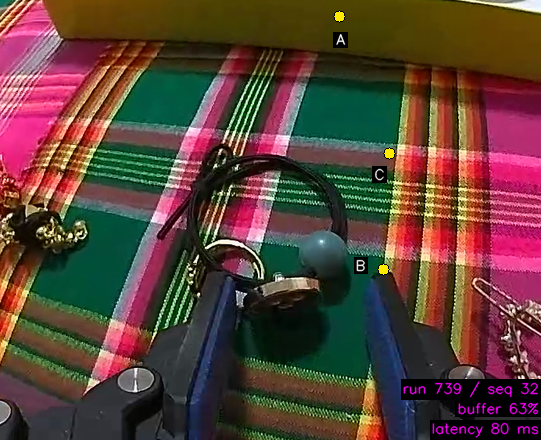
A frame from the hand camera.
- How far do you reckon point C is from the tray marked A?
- About 58 mm.
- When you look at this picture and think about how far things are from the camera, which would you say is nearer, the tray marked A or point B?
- It looks like point B is nearer.
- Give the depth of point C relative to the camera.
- Point C sits about 156 mm away.
